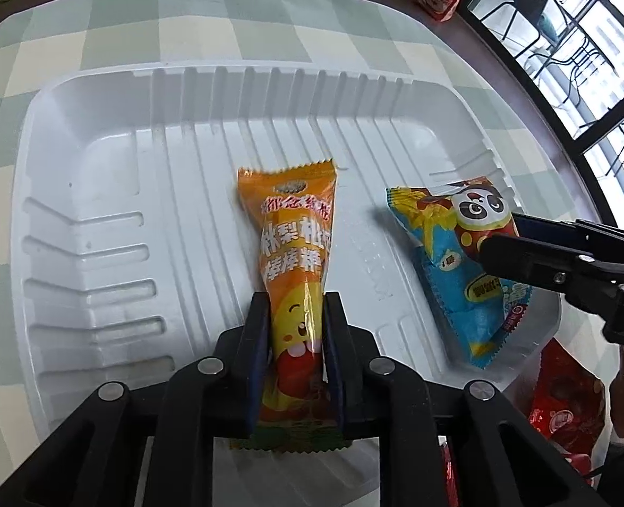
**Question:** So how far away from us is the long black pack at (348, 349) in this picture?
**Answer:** I don't see a long black pack.

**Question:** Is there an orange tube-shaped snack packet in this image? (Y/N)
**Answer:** Y

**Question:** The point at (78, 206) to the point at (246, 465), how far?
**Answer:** My estimate is 13.3 cm.

